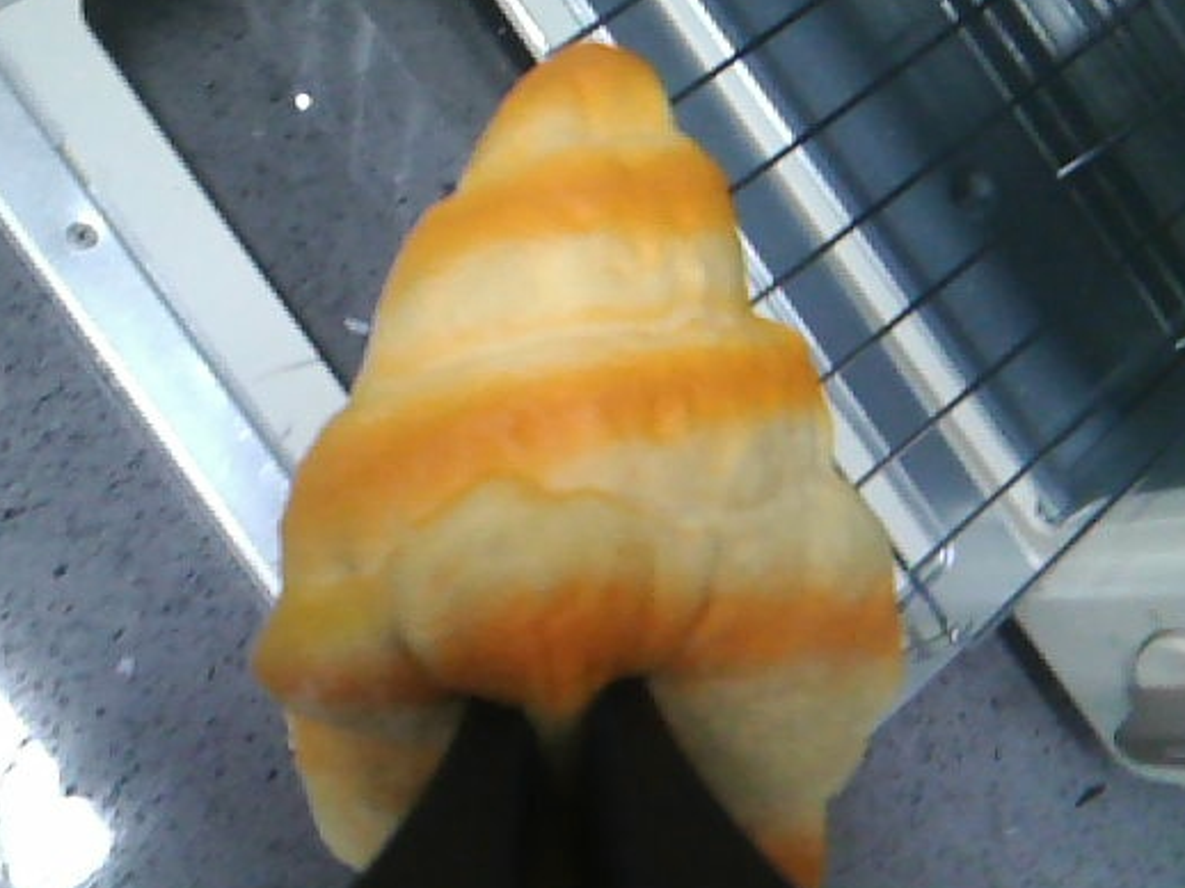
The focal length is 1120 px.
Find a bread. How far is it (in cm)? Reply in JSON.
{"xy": [570, 488], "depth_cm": 11.0}
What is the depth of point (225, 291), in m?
0.255
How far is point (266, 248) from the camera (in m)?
0.296
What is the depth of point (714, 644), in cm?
11.4
